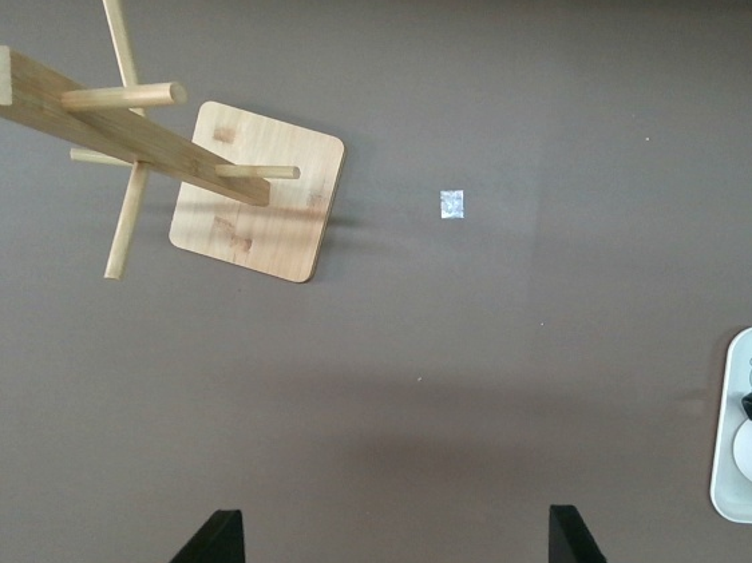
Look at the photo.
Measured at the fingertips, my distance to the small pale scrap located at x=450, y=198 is 438 millimetres.
